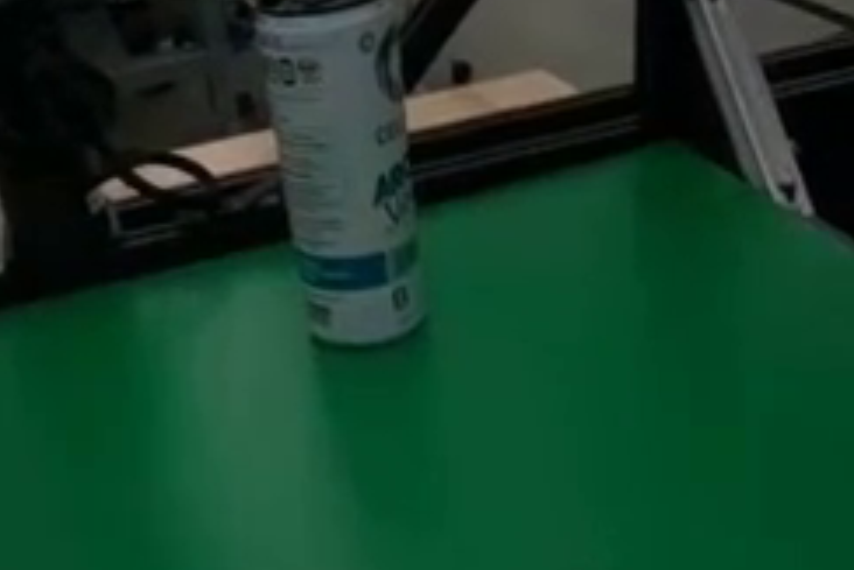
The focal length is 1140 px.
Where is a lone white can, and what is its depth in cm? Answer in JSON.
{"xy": [341, 162], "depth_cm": 47.6}
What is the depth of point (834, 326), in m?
0.478
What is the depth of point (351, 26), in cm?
45.2
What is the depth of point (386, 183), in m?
0.483
